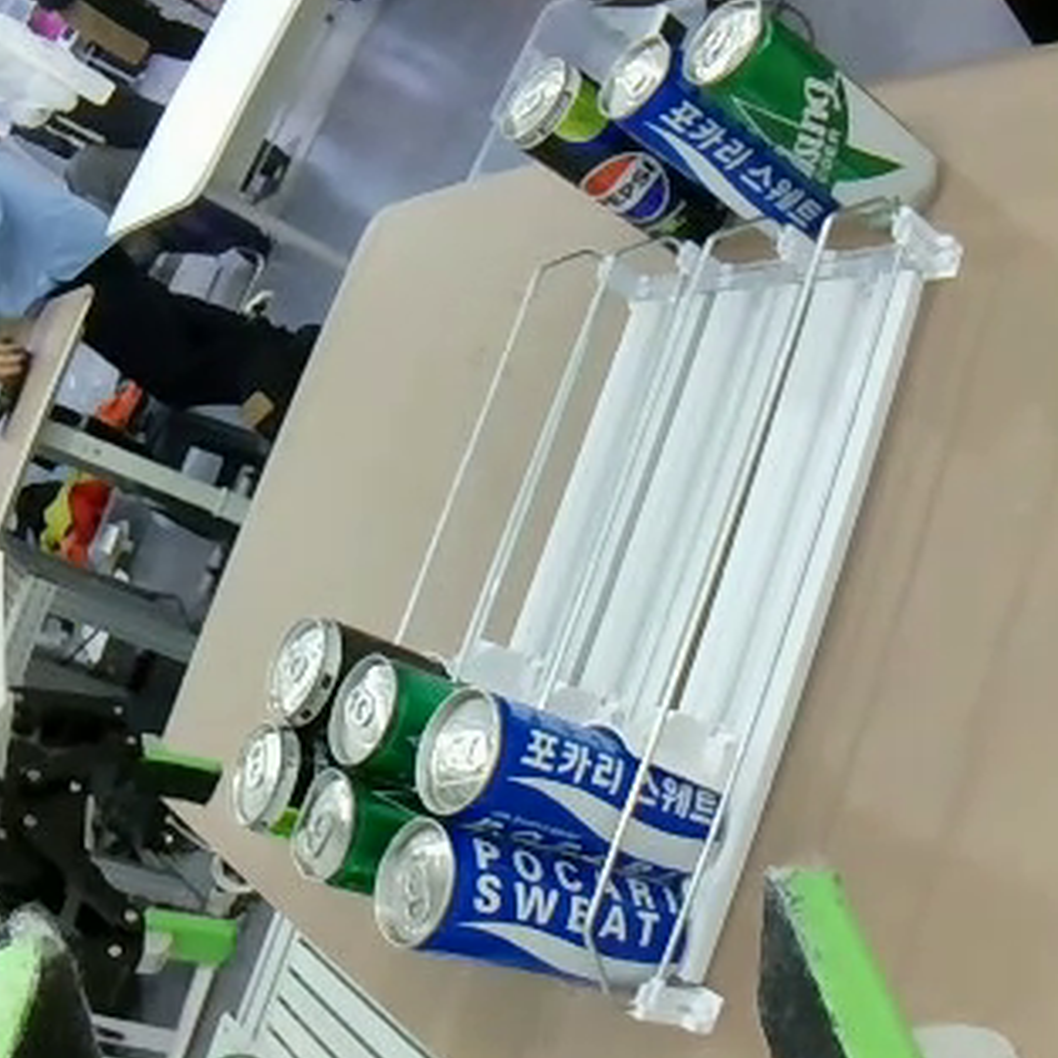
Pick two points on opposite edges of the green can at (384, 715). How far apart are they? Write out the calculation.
Actual size ≈ 5.3 cm
Endpoints: (359, 778), (405, 665)
Apparent size = sqrt((405 - 359)^2 + (778 - 665)^2) = 122 px
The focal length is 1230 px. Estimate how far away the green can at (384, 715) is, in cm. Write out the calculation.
Distance from the camera = focal length * actual size / apparent size = 1230 * 5.3 / 122 = 53.4 cm
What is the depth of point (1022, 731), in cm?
43.9
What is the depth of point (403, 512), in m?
0.884
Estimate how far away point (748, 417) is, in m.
0.612
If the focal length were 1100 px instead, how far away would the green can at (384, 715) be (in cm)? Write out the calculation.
Distance from the camera = focal length * actual size / apparent size = 1100 * 5.3 / 122 = 47.8 cm
